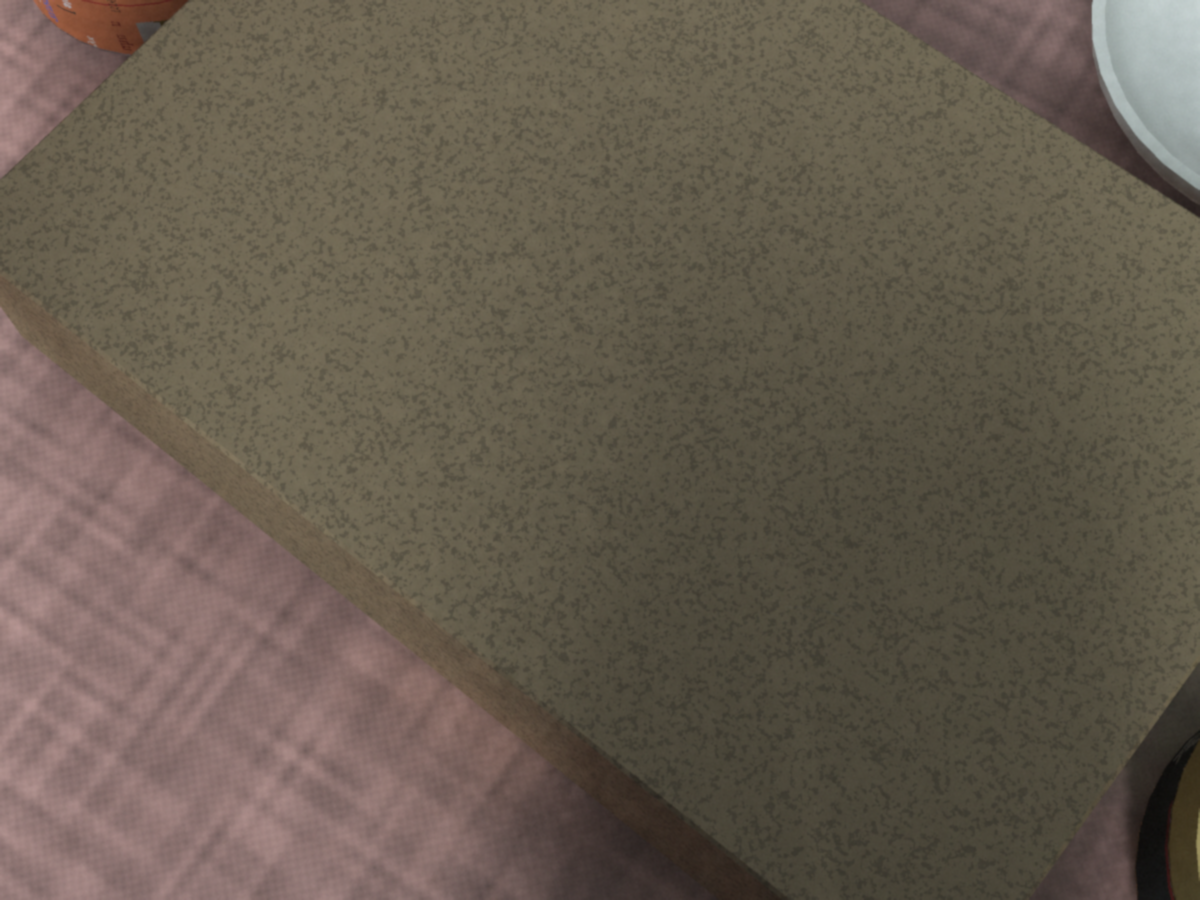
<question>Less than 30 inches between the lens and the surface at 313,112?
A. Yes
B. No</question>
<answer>A</answer>
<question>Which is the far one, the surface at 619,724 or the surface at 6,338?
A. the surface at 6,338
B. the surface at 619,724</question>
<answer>A</answer>
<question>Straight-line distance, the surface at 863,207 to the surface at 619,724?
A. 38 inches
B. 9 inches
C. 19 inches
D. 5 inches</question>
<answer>D</answer>
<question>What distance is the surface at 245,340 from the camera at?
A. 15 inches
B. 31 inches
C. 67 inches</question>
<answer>A</answer>
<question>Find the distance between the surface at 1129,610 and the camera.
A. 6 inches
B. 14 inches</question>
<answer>B</answer>
